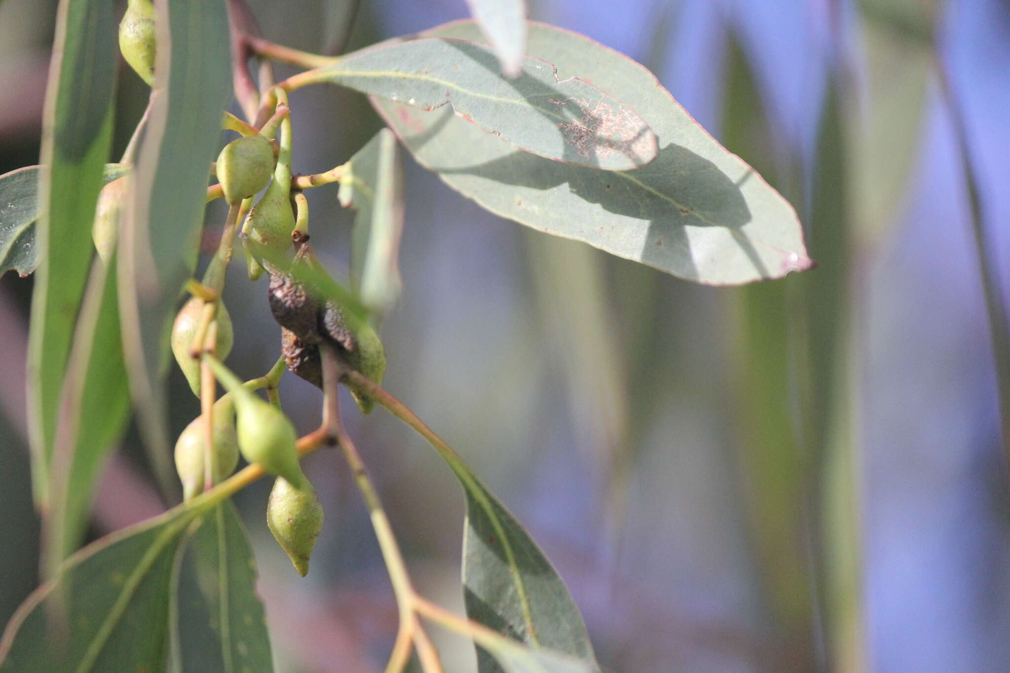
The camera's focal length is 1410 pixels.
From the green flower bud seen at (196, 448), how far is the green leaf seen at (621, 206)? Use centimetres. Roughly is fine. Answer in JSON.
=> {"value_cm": 8}
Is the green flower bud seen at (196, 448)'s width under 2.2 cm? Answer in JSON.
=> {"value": true}
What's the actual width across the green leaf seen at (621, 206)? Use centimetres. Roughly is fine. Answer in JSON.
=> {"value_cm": 3}
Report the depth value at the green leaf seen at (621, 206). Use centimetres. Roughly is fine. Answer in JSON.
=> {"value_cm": 24}
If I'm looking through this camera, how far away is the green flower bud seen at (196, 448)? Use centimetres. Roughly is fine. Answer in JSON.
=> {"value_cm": 21}
